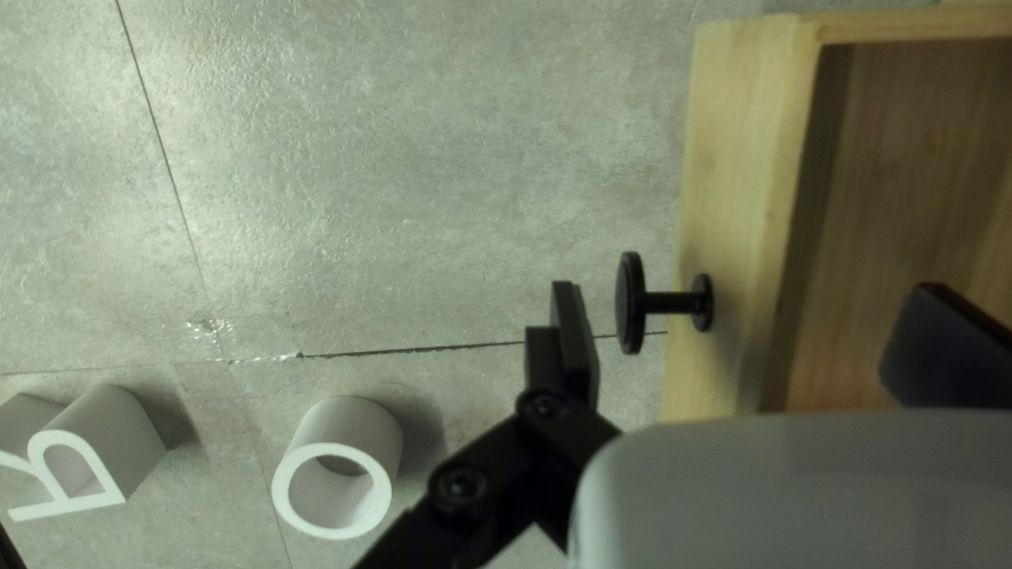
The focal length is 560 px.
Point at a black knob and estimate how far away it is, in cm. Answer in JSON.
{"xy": [638, 303], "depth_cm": 15.5}
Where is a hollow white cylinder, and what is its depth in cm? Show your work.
Position in the image: (332, 504)
Edges: (309, 534), (375, 402)
Apparent size = √((375 − 309)² + (534 − 402)²) = 148 px
True size ≈ 7.7 cm
Distance from the camera = focal length × true size ÷ apparent size = 560 × 7.7 ÷ 148 = 29.1 cm
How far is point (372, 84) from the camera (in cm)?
25.1
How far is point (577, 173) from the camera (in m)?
0.268
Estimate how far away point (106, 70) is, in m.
0.247
